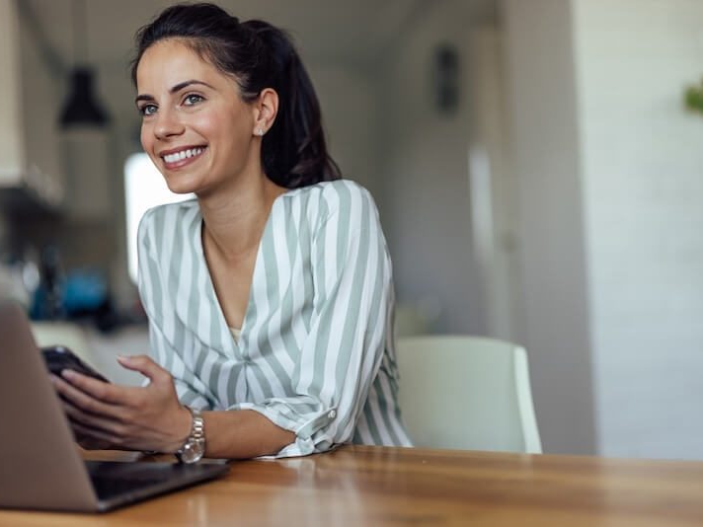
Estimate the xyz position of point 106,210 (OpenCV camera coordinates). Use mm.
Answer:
(-2132, -459, 8016)

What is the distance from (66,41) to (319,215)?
5.99 m

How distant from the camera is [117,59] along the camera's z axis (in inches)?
306

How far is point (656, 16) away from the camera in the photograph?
2961mm

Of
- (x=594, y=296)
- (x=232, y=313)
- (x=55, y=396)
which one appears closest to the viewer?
(x=55, y=396)

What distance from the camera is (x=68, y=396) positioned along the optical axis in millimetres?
1004

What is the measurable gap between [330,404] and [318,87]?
7123 millimetres

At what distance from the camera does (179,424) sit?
1.09 m

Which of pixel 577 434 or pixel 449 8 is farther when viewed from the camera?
pixel 449 8

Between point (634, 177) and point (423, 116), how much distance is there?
3.64 m

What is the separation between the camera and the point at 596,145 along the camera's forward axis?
2.91 meters

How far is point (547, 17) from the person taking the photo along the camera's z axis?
3.12 metres

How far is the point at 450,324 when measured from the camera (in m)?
5.80

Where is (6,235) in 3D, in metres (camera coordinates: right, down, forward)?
(-2.25, -0.18, 6.02)

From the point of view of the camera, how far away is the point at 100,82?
26.7 feet

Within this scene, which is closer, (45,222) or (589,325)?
(589,325)

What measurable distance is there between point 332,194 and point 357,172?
22.3 feet

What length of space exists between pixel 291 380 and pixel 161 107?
0.47 meters

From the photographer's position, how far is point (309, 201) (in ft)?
4.80

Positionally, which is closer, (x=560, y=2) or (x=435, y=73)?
(x=560, y=2)

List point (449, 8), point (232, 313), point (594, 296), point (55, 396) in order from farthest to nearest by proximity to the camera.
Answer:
point (449, 8), point (594, 296), point (232, 313), point (55, 396)

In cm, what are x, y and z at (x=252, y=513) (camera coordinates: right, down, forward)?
(-9, 22, 81)

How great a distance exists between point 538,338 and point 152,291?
6.59 ft
